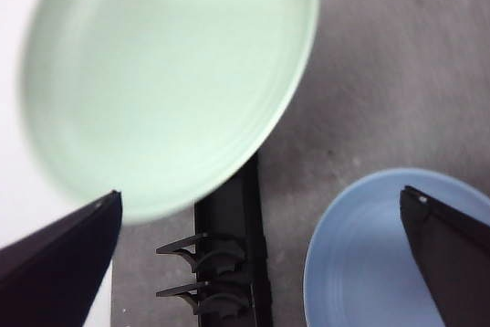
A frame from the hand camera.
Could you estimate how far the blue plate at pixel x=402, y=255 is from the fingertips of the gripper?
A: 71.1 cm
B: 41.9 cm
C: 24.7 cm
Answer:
C
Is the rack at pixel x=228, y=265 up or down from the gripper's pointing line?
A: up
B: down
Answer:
B
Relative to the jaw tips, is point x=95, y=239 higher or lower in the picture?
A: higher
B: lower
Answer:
B
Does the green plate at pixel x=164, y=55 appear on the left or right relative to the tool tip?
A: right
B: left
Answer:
B
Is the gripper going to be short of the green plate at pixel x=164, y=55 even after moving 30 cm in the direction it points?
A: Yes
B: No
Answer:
B
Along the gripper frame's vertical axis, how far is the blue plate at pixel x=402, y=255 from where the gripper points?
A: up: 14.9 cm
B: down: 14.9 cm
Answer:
B
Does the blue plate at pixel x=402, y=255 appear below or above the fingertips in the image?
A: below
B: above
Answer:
A
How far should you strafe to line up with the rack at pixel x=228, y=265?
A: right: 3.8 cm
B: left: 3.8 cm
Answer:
B
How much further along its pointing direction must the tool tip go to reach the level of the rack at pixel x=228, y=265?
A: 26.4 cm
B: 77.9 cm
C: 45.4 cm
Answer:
A
